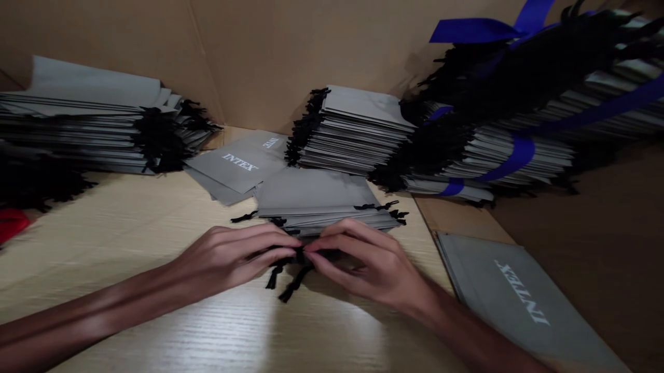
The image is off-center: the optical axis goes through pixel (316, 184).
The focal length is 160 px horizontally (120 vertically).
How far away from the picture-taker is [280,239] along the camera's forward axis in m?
0.181

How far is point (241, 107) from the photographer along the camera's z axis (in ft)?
1.484

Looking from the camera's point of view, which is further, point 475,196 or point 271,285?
point 475,196

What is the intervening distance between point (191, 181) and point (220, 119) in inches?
12.28

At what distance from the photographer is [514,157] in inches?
9.34

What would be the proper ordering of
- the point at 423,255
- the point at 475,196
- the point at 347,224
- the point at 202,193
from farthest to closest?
the point at 475,196 > the point at 202,193 > the point at 423,255 > the point at 347,224

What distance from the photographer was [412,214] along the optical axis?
0.337 meters

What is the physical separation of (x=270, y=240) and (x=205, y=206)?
180 mm

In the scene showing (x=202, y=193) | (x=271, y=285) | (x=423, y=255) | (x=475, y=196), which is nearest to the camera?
(x=271, y=285)

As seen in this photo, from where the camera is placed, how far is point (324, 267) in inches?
6.94

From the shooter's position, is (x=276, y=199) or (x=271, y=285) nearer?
(x=271, y=285)

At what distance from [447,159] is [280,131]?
432 mm

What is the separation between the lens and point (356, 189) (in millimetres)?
352

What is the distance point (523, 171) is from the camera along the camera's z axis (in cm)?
25.0

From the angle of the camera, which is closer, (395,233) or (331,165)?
(395,233)

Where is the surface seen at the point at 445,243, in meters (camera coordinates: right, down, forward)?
(0.225, 0.136, 0.284)

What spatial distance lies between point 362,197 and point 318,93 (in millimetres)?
338

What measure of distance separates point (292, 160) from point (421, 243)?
338 millimetres

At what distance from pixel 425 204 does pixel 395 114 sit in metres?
0.275

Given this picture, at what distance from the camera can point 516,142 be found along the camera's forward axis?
23.5 cm

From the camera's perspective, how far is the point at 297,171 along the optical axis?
37.2 cm

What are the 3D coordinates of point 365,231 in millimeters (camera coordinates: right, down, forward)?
(52, 67, 175)

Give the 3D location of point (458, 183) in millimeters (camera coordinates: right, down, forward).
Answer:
(282, -4, 326)
